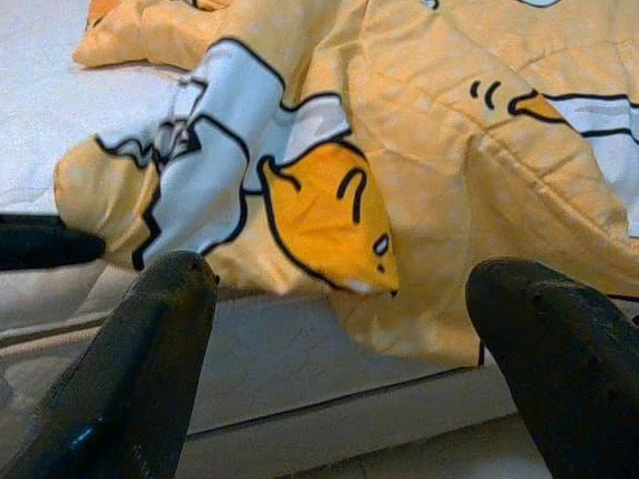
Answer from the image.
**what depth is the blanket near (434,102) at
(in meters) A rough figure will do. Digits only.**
0.38

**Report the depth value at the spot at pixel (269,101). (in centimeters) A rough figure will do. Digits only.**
37

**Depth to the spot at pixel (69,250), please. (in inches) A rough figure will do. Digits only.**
10

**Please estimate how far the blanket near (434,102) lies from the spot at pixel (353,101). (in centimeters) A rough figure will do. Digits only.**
7

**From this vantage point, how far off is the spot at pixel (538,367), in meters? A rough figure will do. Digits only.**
0.08

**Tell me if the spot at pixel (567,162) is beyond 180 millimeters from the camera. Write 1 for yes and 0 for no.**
1

